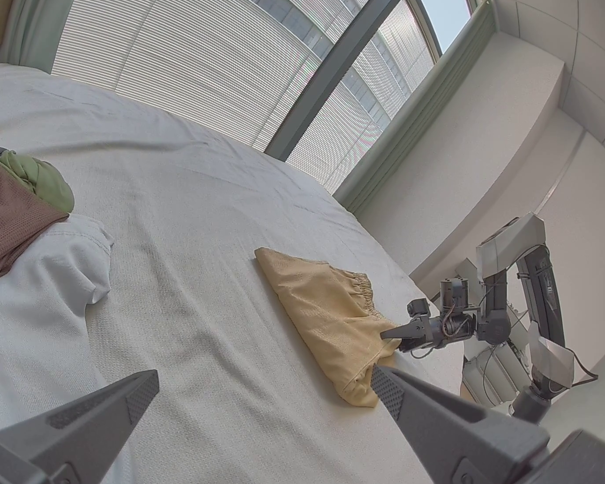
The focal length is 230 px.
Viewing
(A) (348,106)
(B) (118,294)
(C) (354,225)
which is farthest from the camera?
(A) (348,106)

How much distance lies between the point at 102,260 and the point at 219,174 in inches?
17.91

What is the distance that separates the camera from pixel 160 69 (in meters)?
0.79

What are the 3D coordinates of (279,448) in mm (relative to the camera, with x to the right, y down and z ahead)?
(-14, 193, 165)

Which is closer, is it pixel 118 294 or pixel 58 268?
pixel 58 268

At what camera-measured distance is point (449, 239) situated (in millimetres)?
1927

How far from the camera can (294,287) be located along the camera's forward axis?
0.33 meters

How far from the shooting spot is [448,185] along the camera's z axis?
6.035 ft

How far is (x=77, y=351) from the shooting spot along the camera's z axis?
0.10 metres

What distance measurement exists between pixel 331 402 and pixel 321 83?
1592mm

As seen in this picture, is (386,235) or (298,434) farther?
(386,235)

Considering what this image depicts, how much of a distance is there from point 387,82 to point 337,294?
182.4 centimetres

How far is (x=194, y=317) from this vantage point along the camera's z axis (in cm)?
22.2

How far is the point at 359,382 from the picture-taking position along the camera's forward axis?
26.3cm

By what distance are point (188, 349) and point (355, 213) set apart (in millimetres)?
2112

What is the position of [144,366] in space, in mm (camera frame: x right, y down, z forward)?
(-131, 106, 146)

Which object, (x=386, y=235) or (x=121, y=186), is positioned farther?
(x=386, y=235)

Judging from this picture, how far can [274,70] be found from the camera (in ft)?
3.75

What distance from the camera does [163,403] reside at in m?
0.14

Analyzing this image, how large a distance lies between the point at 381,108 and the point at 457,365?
1.77 m

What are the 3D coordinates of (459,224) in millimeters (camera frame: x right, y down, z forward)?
(1356, -161, 1814)

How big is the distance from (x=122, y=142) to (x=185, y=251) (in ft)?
1.07

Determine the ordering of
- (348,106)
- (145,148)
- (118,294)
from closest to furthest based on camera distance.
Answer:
(118,294)
(145,148)
(348,106)
